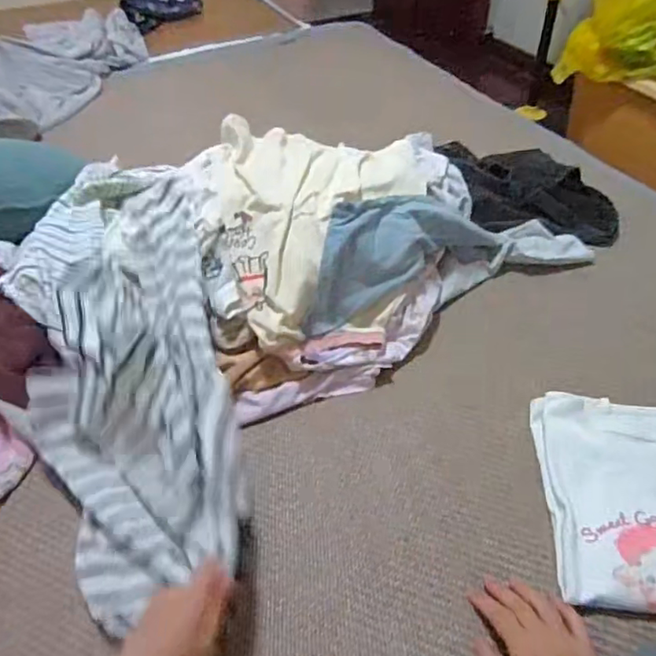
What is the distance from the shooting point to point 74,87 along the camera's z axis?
1.476 meters

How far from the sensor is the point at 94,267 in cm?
71.9

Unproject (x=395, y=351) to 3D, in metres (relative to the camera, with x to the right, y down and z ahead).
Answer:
(0.087, 0.032, 0.726)

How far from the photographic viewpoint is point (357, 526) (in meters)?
0.570

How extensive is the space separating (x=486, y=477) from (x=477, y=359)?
198 mm

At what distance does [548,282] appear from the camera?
84.4 centimetres

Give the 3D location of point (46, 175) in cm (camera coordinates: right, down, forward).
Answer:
(-45.6, -24.5, 92.6)

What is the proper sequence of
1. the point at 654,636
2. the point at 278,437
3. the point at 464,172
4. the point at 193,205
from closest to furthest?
the point at 654,636
the point at 278,437
the point at 193,205
the point at 464,172

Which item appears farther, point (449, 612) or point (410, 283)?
point (410, 283)

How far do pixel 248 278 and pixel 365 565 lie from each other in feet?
1.186

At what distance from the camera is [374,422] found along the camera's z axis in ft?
2.218

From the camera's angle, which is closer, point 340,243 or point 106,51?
point 340,243

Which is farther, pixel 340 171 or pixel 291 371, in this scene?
pixel 340 171

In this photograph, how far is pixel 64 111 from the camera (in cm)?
141.7

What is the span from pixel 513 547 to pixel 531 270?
454 mm

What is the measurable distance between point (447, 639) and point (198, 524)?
0.805ft

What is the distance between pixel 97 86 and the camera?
1.554m

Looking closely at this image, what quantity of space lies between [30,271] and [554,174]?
0.831 m

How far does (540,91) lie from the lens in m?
2.392

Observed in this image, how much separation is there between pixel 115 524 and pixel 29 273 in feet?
1.171

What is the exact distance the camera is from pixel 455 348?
769mm

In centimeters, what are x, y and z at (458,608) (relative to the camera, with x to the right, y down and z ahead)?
(11.9, 25.6, 49.6)

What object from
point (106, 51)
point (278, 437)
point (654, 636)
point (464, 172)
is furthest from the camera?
point (106, 51)
